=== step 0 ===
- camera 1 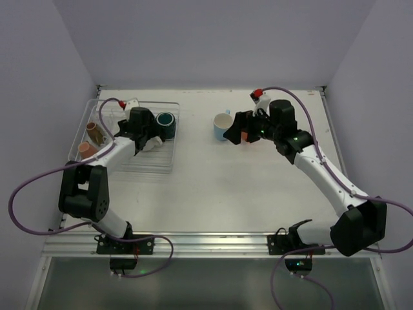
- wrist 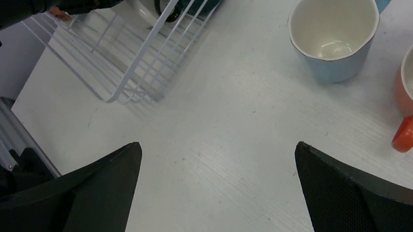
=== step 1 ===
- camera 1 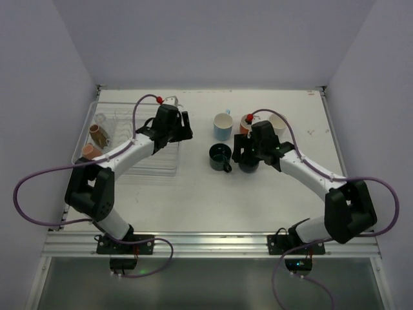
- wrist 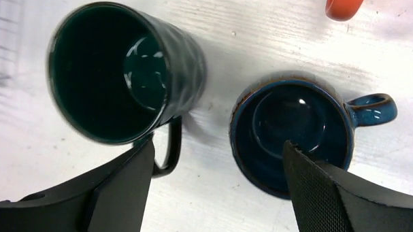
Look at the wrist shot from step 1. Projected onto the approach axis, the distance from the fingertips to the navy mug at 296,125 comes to 4.8 cm.
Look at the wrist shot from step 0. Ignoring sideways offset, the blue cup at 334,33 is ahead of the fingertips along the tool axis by 18.8 cm.
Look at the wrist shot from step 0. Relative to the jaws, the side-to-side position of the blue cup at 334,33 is 13.7 cm to the right.
